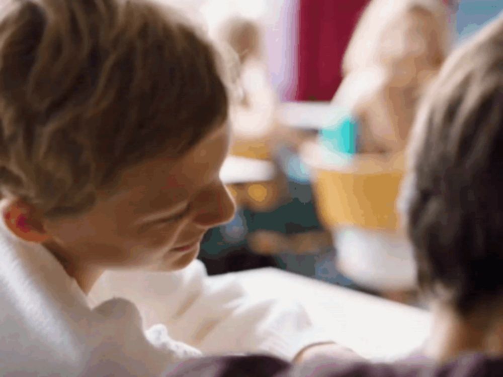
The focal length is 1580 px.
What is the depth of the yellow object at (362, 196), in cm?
324.8
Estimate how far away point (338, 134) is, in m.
3.291
